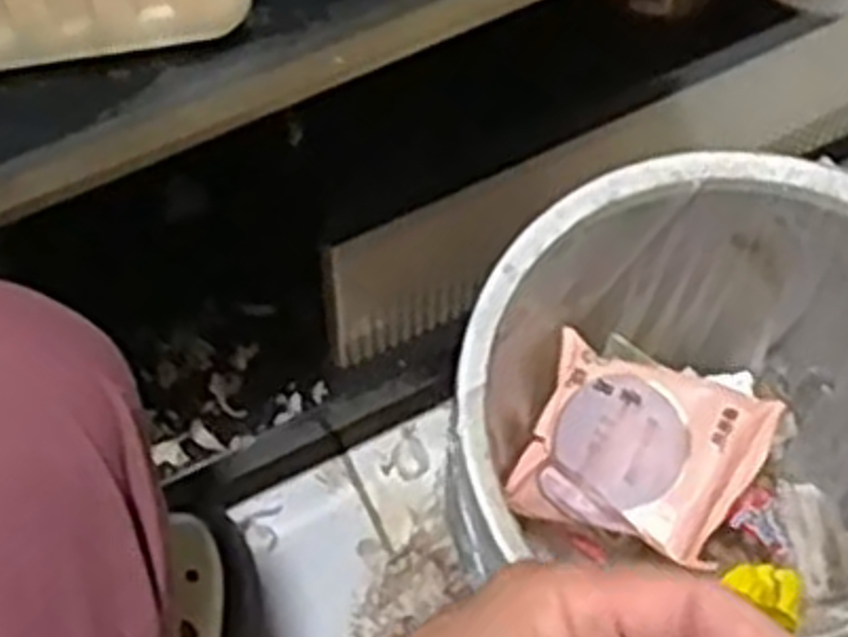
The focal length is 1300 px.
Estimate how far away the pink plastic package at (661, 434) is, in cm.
62.2
